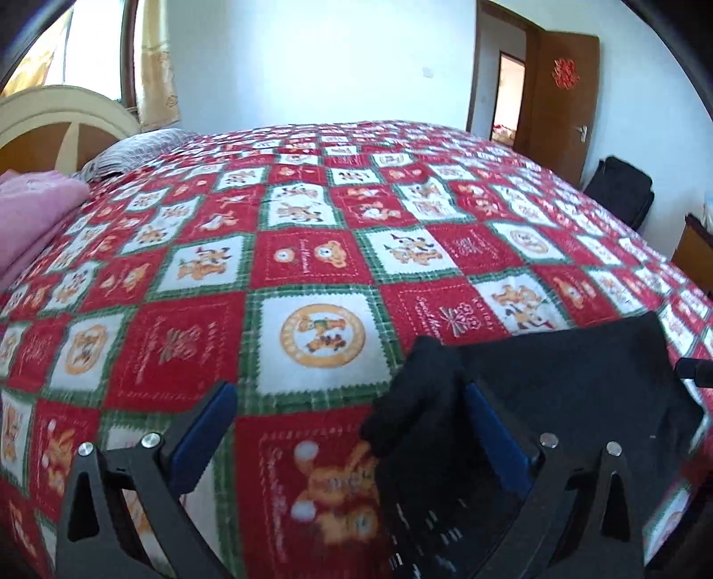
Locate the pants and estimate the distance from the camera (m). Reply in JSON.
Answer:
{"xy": [557, 379], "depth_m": 0.106}

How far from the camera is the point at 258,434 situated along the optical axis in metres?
0.117

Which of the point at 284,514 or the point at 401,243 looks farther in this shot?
the point at 401,243

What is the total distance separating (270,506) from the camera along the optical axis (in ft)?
0.301

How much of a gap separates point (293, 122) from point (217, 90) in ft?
2.342

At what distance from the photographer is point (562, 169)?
1715 millimetres

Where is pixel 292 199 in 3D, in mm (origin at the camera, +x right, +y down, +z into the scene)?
(-71, -133, 328)

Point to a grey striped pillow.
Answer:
[134, 149]

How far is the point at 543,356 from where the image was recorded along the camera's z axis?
0.374ft

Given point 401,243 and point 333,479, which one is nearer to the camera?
point 333,479

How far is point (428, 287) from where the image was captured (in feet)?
0.692

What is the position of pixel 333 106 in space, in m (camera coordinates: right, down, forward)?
(-0.112, -1.574, 1.760)

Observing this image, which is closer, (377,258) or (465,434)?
(465,434)

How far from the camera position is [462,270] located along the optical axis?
23.4cm

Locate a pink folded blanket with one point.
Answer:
(36, 205)

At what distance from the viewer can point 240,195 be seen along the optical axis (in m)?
0.343

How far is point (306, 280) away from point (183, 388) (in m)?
0.117

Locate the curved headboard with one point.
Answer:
(58, 116)

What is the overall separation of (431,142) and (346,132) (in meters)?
0.286

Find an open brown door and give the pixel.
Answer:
(562, 103)

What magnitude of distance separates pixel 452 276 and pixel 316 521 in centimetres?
20.8

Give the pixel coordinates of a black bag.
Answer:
(620, 192)

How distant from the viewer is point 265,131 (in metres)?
0.956
